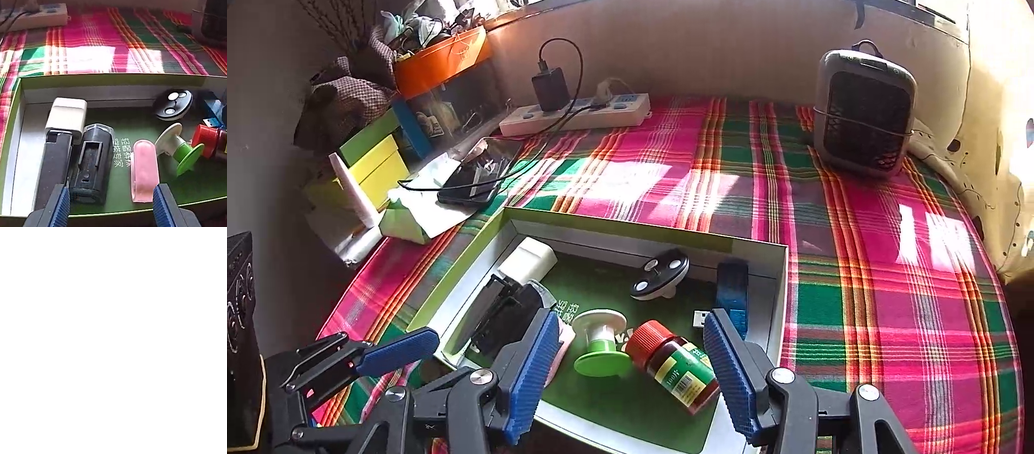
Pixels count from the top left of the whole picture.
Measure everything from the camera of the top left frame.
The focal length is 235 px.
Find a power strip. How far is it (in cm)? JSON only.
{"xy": [2, 23], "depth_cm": 36.6}
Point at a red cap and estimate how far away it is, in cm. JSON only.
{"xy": [204, 141], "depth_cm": 19.2}
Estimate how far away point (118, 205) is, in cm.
17.2
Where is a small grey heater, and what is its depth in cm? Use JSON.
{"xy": [222, 9], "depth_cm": 35.5}
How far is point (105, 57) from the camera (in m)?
0.324
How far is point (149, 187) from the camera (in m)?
0.162
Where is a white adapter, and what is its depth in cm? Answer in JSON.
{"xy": [66, 117], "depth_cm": 20.6}
